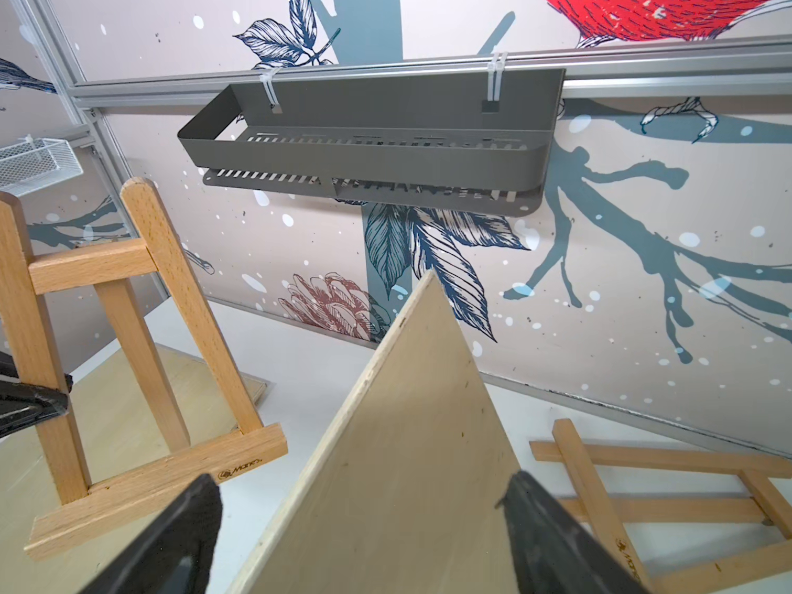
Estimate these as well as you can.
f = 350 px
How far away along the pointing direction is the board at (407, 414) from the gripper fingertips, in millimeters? Approx. 92 millimeters
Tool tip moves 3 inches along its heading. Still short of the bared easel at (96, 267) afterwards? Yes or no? Yes
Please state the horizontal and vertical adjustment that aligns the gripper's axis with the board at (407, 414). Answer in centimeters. Right: 2.4 centimeters, down: 6.5 centimeters
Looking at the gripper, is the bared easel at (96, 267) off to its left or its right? Left
